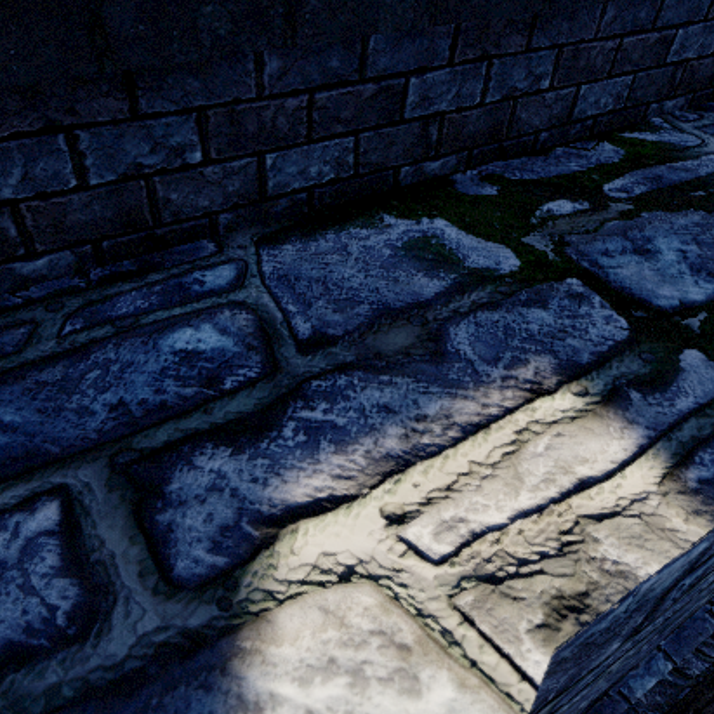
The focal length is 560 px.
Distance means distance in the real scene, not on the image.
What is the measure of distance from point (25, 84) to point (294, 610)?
1.32 metres

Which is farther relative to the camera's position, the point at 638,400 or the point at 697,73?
the point at 697,73

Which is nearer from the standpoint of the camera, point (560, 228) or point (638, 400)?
point (638, 400)

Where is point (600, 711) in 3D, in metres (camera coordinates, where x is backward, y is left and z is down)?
(-2.74, -1.18, 1.75)

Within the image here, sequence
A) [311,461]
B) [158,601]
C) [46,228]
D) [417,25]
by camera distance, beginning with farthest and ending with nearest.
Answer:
[417,25] > [46,228] > [311,461] > [158,601]

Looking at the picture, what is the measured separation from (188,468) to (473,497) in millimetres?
540

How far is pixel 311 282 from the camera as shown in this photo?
161cm

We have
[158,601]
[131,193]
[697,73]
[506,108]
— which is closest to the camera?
[158,601]

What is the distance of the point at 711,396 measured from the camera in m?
1.32

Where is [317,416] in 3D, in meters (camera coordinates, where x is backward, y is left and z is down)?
(-1.18, 0.09, 0.13)

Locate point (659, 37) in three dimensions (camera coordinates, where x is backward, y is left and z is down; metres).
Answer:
(-2.68, -1.24, -1.32)

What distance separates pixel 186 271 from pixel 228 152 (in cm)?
38

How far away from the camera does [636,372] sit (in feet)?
4.50

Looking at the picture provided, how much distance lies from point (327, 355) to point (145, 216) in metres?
0.74

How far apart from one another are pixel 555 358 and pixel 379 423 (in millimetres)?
489

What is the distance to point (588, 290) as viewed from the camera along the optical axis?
5.43 feet

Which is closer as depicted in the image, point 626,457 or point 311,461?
point 311,461

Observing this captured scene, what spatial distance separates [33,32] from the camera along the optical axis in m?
1.25

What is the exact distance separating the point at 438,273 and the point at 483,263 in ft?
0.51

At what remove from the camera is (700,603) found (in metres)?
2.51

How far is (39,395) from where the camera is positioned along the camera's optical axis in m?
1.16

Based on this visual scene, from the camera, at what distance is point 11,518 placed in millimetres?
902

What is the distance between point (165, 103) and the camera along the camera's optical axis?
151cm
